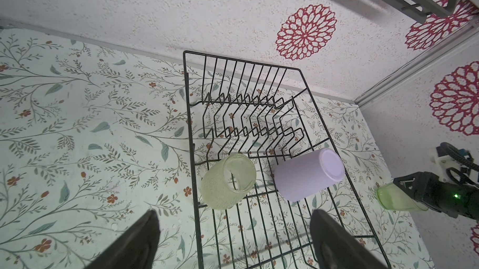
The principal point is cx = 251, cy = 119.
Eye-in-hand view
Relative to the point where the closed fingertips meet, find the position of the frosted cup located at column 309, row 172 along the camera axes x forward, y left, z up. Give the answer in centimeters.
24.0, -13.7, -4.4
